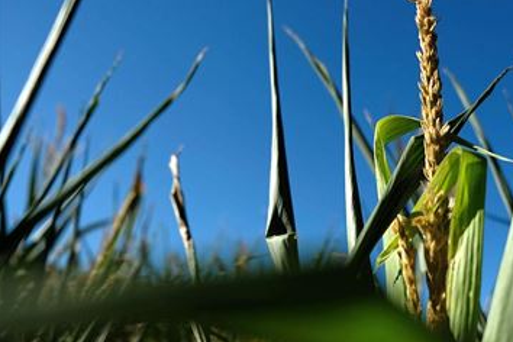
Q: What's the distance to the grass blade at column 407, row 181 from the camera position? Give it in cm. Number only.
A: 78.6
Q: Camera distance of the green corn leaf at column 280, row 173? Give it in cm. Number only.
A: 86.7
Q: Q: distance between the green corn leaf at column 280, row 173 and the grass blade at column 407, row 181? Give it in cm. Number only.
A: 12.5
Q: Give the depth of the surface at column 284, row 290 relative to the camera. Give it in cm. Number only.
A: 46.3
Q: Given 100 centimetres, is the surface at column 464, row 228 nearer the camera than that? Answer yes or no.
A: yes
